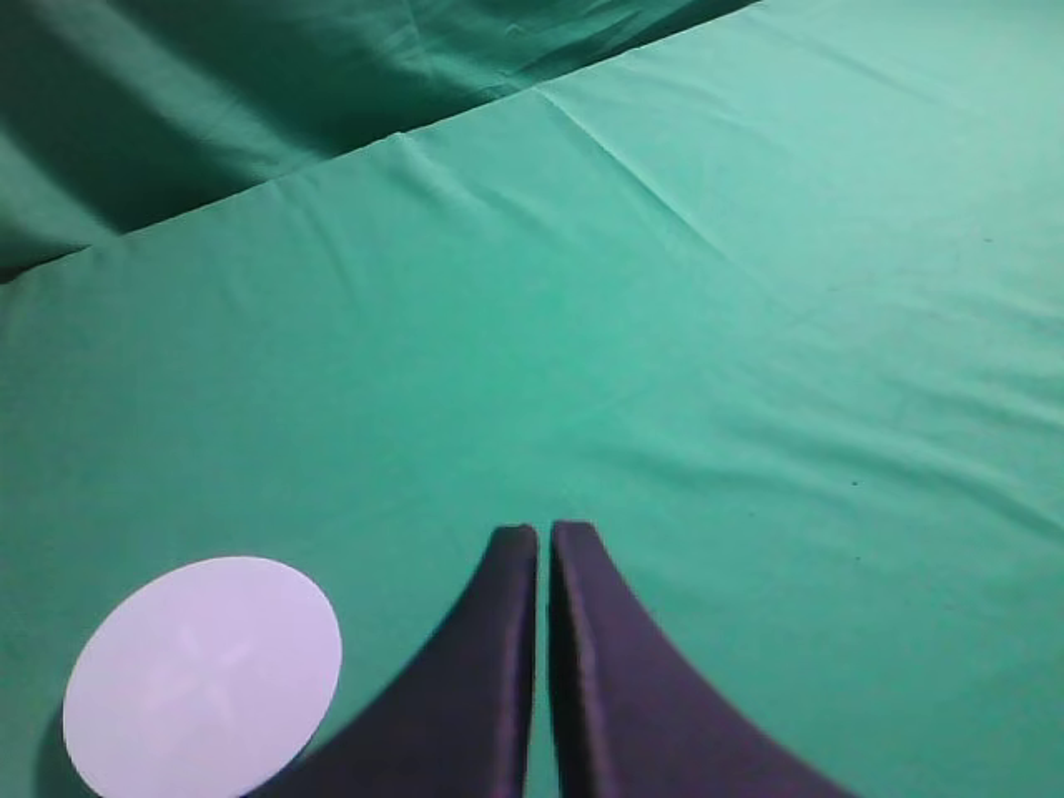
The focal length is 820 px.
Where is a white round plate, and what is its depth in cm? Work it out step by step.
Location: (201, 685)
Edges: (70, 677), (336, 677)
Span in the image = 336 - 70 = 266 px
Real span ≈ 11.9 cm
Distance = focal length * real span / span in the image = 820 * 11.9 / 266 = 36.7 cm
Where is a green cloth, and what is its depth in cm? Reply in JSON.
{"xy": [715, 295], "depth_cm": 50.4}
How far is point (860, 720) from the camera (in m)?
0.323
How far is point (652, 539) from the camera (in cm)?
39.1
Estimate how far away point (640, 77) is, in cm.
70.6
